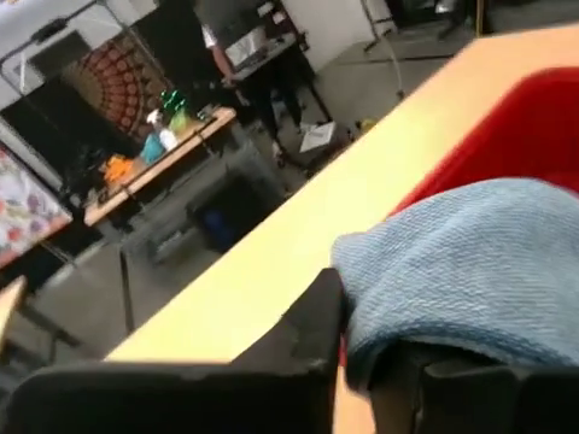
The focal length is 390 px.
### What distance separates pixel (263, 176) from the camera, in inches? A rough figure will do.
About 111 in

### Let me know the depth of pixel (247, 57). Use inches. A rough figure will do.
About 123 in

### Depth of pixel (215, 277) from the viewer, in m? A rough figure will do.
About 1.09 m

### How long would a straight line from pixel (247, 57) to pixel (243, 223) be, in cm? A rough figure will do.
About 136 cm

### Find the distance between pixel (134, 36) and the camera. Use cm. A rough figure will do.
About 292 cm

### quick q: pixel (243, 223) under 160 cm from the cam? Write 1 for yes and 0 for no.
0

